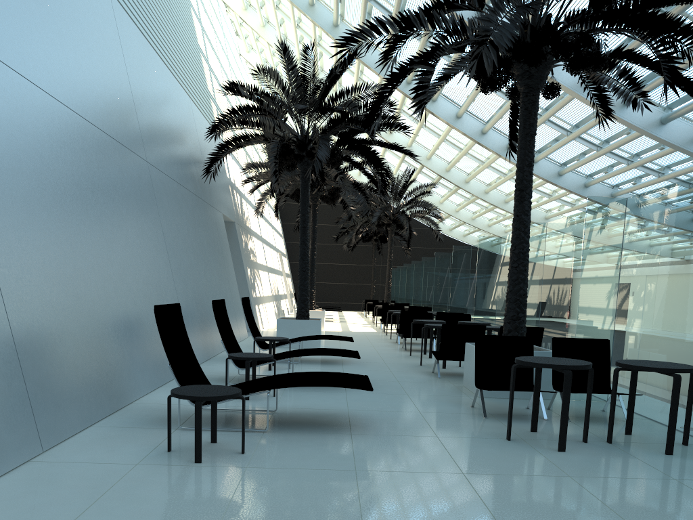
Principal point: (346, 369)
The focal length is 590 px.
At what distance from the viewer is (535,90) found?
781 centimetres

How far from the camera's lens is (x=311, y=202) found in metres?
19.1

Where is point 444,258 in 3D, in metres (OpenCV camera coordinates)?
(3.11, -3.53, 18.79)

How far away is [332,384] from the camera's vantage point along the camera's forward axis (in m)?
5.55

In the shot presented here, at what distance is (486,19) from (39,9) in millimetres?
4663

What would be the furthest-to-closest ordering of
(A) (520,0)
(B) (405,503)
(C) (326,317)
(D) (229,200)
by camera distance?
(C) (326,317) > (D) (229,200) > (A) (520,0) > (B) (405,503)

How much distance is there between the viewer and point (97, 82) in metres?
7.53

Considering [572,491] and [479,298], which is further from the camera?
[479,298]

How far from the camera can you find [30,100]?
5536 mm

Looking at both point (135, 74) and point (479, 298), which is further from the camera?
point (479, 298)

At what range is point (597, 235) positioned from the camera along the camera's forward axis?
24.9ft

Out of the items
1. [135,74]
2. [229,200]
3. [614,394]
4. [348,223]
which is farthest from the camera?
[348,223]

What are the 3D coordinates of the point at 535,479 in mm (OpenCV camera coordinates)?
(1419, 819, 4426)

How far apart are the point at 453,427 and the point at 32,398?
3841 millimetres

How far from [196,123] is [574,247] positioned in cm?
951

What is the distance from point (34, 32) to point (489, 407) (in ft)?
20.8

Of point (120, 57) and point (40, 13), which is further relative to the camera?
point (120, 57)

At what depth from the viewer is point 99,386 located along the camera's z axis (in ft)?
19.3

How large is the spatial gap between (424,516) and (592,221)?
552 cm

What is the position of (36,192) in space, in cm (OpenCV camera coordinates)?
(-279, -160, 531)

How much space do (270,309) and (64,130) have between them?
16.0 meters

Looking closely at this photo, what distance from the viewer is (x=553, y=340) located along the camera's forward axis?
23.3 ft

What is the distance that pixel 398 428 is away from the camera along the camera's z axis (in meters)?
5.91
